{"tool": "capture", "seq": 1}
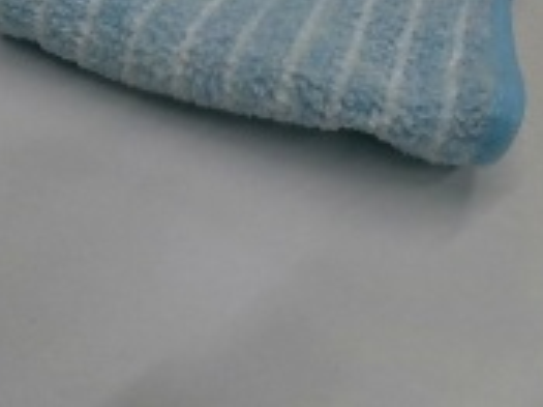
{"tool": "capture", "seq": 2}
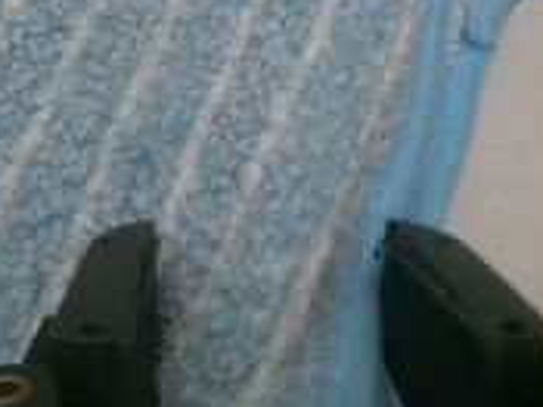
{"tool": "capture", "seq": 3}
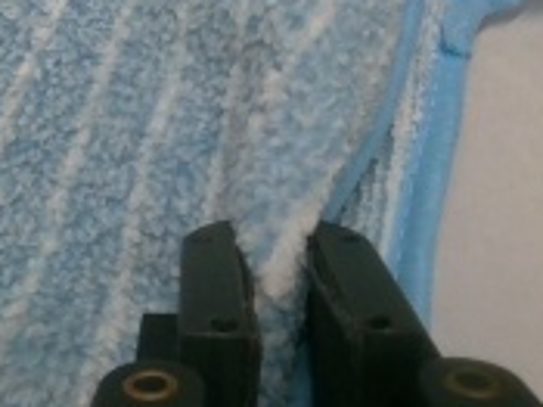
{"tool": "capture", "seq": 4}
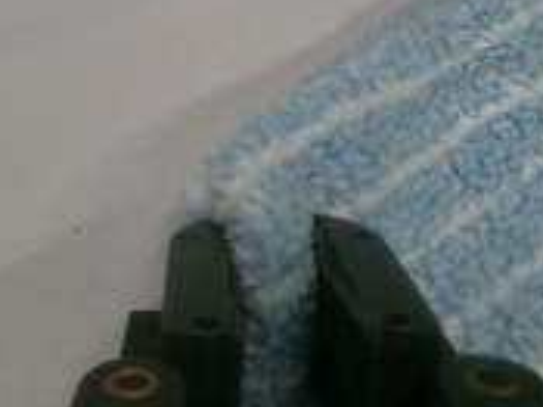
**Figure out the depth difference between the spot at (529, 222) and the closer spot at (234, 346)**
Around 2.1 in, I think.

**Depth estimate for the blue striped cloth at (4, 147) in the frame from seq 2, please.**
4.5 in.

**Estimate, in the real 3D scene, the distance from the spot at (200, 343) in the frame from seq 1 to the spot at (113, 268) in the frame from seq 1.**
They're about 1.1 in apart.

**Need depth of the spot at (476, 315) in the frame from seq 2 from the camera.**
Roughly 2.9 in.

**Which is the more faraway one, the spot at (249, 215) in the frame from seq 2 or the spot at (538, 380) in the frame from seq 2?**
The spot at (249, 215) in the frame from seq 2, I'd say.

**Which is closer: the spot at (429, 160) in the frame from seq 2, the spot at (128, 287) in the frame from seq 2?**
The nearer one is the spot at (128, 287) in the frame from seq 2.

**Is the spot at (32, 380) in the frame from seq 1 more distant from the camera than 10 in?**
No

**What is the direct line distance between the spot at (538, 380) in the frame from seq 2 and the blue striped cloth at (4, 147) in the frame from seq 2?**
approx 3.6 in

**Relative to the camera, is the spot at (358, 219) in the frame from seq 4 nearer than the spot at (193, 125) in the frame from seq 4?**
Yes

